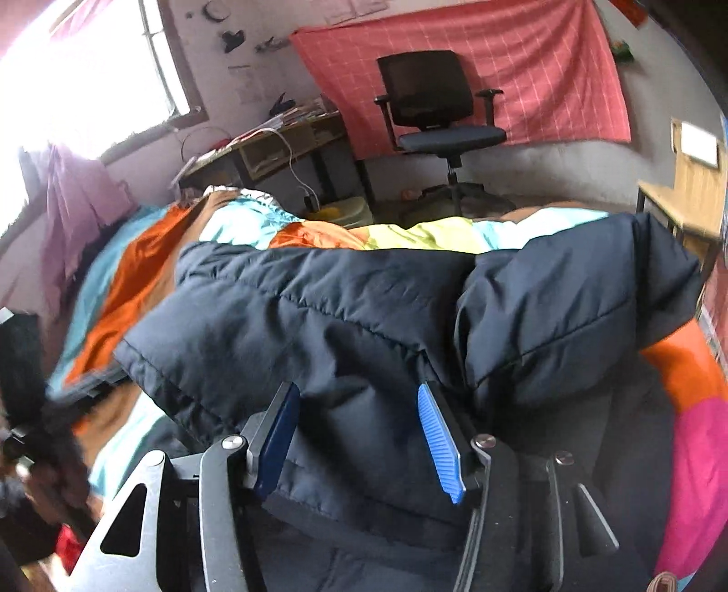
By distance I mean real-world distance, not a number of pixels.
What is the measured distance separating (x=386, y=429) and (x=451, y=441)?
40 mm

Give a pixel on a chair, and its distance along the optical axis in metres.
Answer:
[436,109], 1.113 metres

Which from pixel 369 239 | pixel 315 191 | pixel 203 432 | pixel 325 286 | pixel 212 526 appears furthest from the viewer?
pixel 315 191

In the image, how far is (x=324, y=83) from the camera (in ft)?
4.001

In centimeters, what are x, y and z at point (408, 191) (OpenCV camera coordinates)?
(31.6, -80.7, 168.4)

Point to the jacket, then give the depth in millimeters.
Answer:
(364, 318), 139 millimeters

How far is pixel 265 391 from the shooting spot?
0.123 meters

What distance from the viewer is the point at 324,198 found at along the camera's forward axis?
184.6cm

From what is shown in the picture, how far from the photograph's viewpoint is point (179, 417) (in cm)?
11.5

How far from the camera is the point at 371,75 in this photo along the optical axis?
114.4 centimetres

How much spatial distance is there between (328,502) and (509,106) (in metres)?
1.767

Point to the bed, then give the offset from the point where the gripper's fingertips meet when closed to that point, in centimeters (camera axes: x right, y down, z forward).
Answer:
[136,282], offset (-54.9, -11.8, 39.1)

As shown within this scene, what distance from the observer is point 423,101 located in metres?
1.086

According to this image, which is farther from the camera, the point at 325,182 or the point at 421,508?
the point at 325,182

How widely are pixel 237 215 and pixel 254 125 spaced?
1.090 m

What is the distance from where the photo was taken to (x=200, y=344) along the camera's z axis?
13.0cm

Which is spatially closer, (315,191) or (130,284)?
(130,284)

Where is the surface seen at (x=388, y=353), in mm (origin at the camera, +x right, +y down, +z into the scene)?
(13, 18, 131)

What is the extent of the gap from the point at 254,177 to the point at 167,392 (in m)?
0.923

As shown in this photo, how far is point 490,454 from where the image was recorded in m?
0.064
